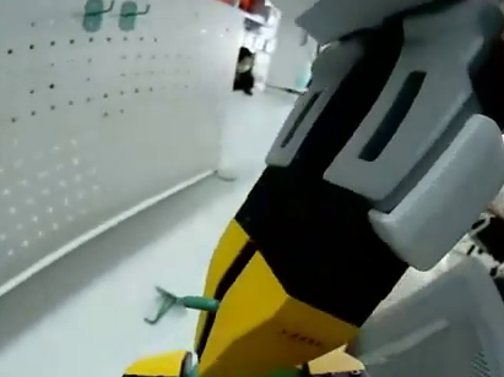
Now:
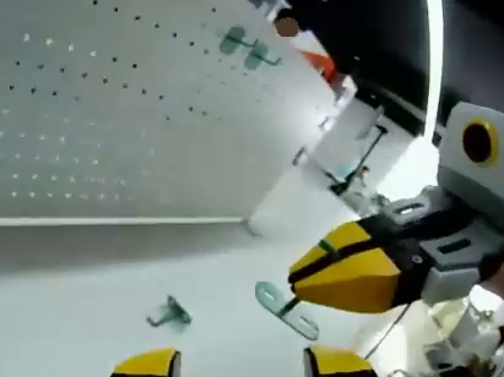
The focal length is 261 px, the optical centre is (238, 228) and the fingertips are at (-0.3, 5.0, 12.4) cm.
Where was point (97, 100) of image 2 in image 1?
[17, 140]
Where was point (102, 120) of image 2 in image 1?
[31, 154]
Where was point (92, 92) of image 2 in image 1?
[9, 136]
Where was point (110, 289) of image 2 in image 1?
[103, 305]
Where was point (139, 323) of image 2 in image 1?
[137, 326]
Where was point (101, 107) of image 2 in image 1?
[23, 143]
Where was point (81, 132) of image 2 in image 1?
[20, 175]
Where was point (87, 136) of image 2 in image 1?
[27, 175]
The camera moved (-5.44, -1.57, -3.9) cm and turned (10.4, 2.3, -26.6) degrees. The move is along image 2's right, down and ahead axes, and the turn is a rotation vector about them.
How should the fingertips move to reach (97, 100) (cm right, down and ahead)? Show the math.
Match in image 1: (17, 140)
Lens distortion: too large to triangulate
Depth ≈ 23.3 cm
Right of the camera ≈ -15.7 cm
Down from the camera ≈ -14.1 cm
From the fingertips = (right, down, depth) - fingertips = (-15.7, -14.1, 23.3) - (-0.3, 5.0, 12.4) = (-15.4, -19.1, 10.9) cm
Would the fingertips close on that exact spot? no
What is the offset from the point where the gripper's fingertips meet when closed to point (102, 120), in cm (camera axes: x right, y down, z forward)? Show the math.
Match in image 1: (31, 154)
Lens distortion: too large to triangulate
Depth ≈ 25.5 cm
Right of the camera ≈ -15.9 cm
Down from the camera ≈ -12.6 cm
From the fingertips = (right, down, depth) - fingertips = (-15.9, -12.6, 25.5) - (-0.3, 5.0, 12.4) = (-15.6, -17.6, 13.1) cm
Would the fingertips close on that exact spot? no
